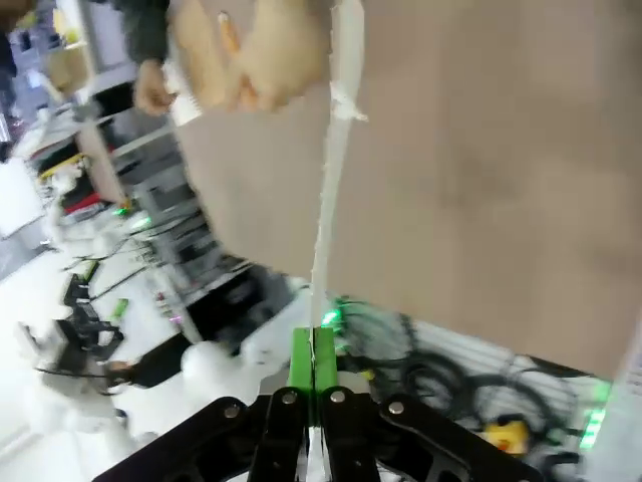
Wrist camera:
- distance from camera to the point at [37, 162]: 268.7 cm
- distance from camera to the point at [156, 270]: 235.2 cm
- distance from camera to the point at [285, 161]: 55.0 cm
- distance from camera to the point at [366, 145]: 41.5 cm
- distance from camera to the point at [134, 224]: 209.9 cm
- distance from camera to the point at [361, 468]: 7.1 cm
